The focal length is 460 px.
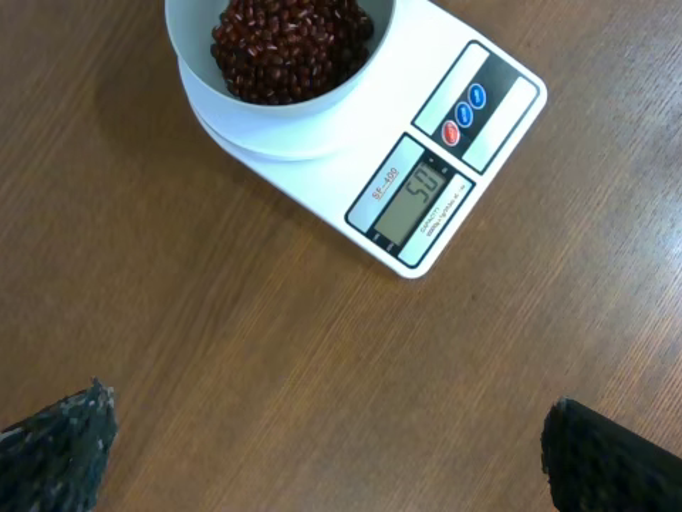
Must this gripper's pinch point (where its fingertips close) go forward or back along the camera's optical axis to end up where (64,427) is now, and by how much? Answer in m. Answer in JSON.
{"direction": "back", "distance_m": 0.017}

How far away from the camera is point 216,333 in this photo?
12.19 inches

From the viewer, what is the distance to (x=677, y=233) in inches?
11.64

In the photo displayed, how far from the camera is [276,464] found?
11.80 inches

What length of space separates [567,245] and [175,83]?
0.291 m

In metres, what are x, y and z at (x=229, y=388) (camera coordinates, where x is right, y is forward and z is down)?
(-0.074, 0.306, 0.088)

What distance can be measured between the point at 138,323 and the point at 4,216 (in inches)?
5.05

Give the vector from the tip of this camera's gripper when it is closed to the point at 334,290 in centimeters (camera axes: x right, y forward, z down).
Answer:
(-0.2, 21.2, -1.1)

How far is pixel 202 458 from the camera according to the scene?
30.3 centimetres

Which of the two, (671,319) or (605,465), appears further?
(671,319)

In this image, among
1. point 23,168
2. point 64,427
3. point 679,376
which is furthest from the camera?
point 23,168

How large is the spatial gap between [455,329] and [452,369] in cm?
2.6

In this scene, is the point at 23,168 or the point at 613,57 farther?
the point at 23,168

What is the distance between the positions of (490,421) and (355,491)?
97 mm

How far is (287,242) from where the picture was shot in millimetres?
312

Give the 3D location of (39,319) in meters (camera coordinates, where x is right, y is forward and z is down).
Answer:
(-0.212, 0.319, 0.044)

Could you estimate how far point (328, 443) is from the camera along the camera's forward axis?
29.9 cm

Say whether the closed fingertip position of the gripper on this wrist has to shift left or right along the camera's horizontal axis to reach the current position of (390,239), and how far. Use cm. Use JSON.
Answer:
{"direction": "right", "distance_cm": 3.2}

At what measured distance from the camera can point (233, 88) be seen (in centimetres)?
27.3

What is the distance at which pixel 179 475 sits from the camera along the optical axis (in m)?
0.303

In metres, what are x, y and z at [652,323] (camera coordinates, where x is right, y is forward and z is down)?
(0.198, 0.292, 0.043)

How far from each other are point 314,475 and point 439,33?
0.295 m

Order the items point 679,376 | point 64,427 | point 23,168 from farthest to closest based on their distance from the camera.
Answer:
point 23,168 → point 679,376 → point 64,427

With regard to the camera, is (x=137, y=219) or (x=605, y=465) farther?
(x=137, y=219)

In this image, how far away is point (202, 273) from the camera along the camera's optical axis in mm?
314

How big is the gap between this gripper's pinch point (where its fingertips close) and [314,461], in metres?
0.227

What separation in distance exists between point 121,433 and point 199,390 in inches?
2.42
